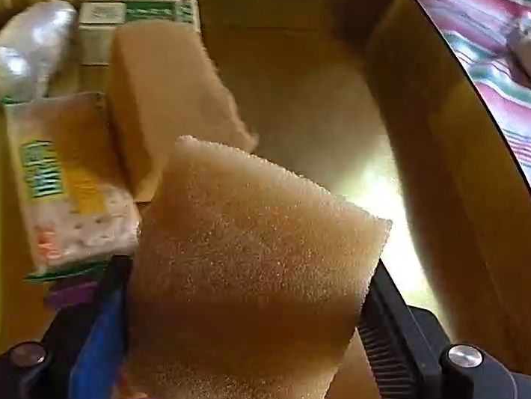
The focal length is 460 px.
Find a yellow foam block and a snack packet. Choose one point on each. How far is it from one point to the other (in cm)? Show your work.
Yellow foam block: at (165, 99), depth: about 20.1 cm
Snack packet: at (68, 182), depth: about 19.3 cm
Difference across the image: about 5.6 cm
Depth difference = 20.1 - 19.3 = 0.8 cm
Total distance = sqrt(difference across the image^2 + depth difference^2) = sqrt(5.6^2 + 0.8^2) = 5.7 cm
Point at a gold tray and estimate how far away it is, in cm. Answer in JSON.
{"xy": [457, 144], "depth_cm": 26.1}
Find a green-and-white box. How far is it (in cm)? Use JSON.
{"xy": [102, 14], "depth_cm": 25.4}
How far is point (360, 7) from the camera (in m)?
0.312
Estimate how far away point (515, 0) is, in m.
0.442
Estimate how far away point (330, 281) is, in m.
0.098
